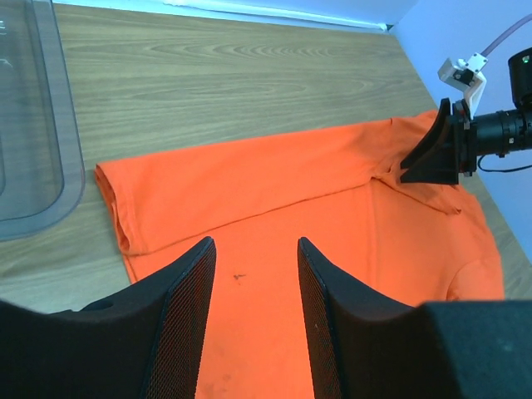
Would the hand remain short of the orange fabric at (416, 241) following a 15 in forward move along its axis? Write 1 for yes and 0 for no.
0
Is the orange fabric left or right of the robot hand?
right
